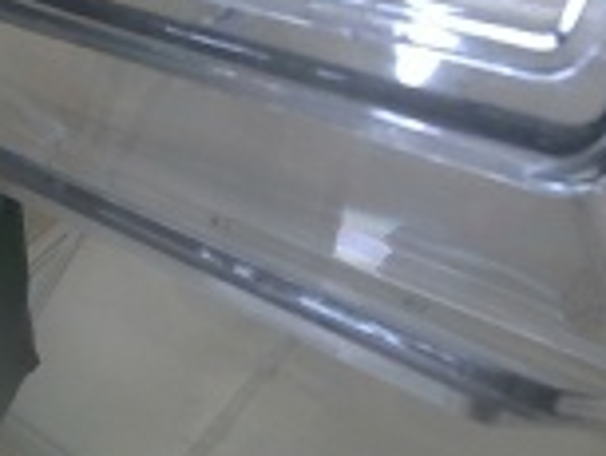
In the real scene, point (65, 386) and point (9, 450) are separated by 2.8 cm, point to point.
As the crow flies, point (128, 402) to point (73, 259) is 7.9 cm.
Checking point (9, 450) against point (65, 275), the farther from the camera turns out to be point (65, 275).
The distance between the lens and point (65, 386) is 30.7 cm.
